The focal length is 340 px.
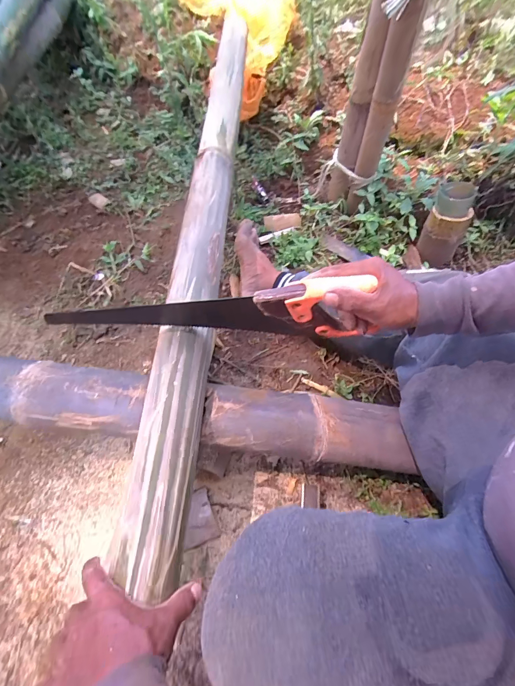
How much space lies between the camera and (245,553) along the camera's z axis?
211 millimetres

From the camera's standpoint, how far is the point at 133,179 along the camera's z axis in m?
1.07

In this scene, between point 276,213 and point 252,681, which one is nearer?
point 252,681

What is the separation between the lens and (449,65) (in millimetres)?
971

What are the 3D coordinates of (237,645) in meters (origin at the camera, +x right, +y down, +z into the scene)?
(-0.011, 0.163, 0.185)

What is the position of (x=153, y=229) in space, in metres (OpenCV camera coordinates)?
(-0.296, -0.324, 0.979)

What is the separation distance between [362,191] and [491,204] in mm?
315

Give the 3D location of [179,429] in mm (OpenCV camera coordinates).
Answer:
(-99, 110, 432)

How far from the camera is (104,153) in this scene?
1.15 metres

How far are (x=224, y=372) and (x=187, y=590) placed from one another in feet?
1.30

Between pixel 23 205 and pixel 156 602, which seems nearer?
pixel 156 602

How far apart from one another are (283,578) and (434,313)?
0.31 m

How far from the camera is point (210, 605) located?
0.707ft

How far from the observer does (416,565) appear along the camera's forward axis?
0.22 meters

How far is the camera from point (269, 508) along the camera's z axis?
1.866 feet

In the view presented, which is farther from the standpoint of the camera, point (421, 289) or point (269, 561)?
point (421, 289)

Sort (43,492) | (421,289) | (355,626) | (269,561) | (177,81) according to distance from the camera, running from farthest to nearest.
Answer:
(177,81), (43,492), (421,289), (269,561), (355,626)

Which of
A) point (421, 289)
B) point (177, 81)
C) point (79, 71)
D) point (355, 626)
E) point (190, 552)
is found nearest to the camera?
point (355, 626)

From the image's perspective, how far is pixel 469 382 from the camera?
434 millimetres

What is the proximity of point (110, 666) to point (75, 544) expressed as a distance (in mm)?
352

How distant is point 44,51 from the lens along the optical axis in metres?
1.20

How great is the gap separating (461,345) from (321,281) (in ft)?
0.70

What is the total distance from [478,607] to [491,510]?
4.46 inches
